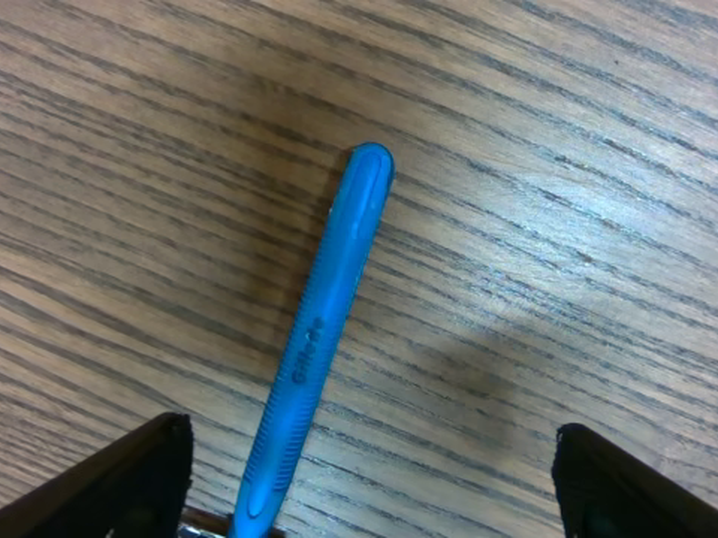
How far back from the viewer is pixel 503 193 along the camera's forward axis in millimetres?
110

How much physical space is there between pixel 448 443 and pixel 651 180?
0.077 m

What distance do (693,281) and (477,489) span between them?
7.1 centimetres

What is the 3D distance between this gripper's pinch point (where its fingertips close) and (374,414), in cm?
2.4

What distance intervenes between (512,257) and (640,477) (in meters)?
0.054

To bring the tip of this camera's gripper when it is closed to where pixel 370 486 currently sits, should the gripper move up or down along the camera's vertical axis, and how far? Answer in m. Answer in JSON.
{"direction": "down", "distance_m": 0.021}

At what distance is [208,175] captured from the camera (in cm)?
11.6

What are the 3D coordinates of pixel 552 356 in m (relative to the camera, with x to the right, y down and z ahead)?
(0.046, 0.021, 0.114)

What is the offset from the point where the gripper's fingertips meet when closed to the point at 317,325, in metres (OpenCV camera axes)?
(-0.010, -0.022, 0.008)

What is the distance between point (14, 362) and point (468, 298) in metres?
0.117

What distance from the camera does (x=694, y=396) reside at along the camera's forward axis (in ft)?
0.366

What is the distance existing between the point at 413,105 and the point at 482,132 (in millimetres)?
17

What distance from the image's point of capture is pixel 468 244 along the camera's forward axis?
0.367 feet

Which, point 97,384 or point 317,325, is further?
point 97,384

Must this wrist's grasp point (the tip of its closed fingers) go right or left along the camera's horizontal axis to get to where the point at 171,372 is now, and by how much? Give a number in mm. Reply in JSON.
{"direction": "left", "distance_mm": 48}

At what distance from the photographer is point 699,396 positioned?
111mm

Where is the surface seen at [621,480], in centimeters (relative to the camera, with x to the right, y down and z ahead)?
(3.9, 3.1, 7.0)

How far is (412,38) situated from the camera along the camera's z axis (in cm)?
10.8

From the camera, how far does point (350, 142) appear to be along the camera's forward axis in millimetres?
112

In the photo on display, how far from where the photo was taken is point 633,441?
11.4cm

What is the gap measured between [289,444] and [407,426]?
0.098 feet

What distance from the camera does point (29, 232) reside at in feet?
0.399

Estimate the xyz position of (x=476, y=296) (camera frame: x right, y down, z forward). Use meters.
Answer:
(0.028, 0.006, 0.113)
